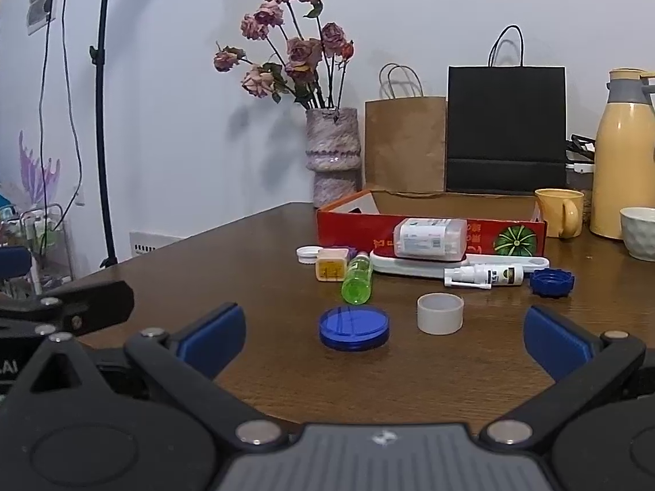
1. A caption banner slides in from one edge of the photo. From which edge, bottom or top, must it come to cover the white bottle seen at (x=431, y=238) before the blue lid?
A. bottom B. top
B.
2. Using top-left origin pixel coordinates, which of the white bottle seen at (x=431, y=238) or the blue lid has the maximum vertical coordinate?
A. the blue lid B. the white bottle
A.
